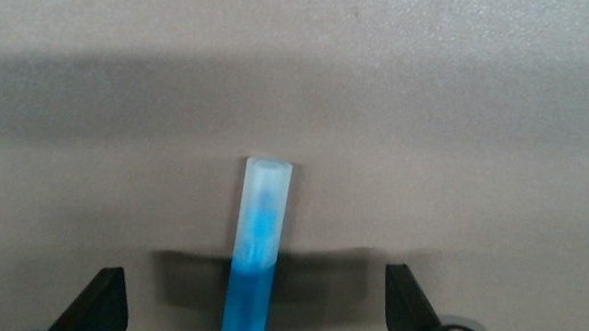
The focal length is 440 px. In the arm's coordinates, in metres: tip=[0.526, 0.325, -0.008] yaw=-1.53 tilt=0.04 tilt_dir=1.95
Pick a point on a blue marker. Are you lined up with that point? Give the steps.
Blue marker: pixel (258, 276)
Going straight down, the gripper lands at: (256, 273)
Offset right in the image ≈ 0.002 m
Offset up in the image ≈ 0.007 m
Image right, in the arm's axes = (cos(yaw), sin(yaw)) = (cos(-1.53), sin(-1.53)) = (0.041, -0.999)
Image up, in the arm's axes = (-sin(yaw), cos(yaw)) = (0.999, 0.041)
Move = offset right × image right + offset up × image up = 0.002 × (0.041, -0.999) + 0.007 × (0.999, 0.041) = (0.007, -0.002) m
Goal = tip + move = (0.526, 0.325) + (0.007, -0.002) = (0.533, 0.323) m
Distance to move = √(0.007² + (-0.002)²) = 0.007 m
Lined up (within 0.02 m)? 0.007 < 0.02, so yes
